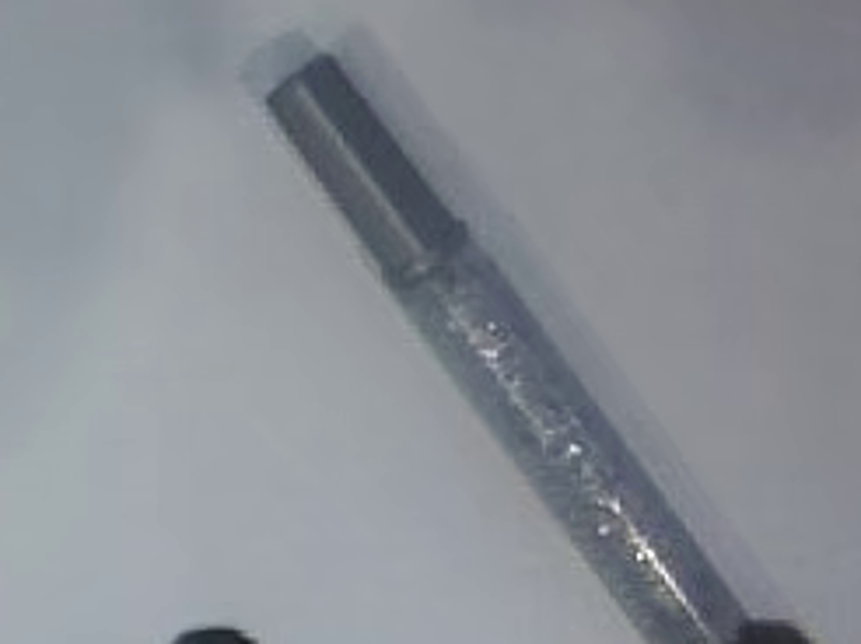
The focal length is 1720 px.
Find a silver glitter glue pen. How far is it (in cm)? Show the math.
Pixel: (484, 334)
Edge pixels: (474, 409), (556, 349)
Span in the image = √((556 − 474)² + (409 − 349)²) = 102 px
True span ≈ 1.5 cm
Distance = focal length × true span ÷ span in the image = 1720 × 1.5 ÷ 102 = 25.3 cm
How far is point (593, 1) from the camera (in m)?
0.247
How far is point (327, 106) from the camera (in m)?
0.233
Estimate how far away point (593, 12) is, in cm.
24.7
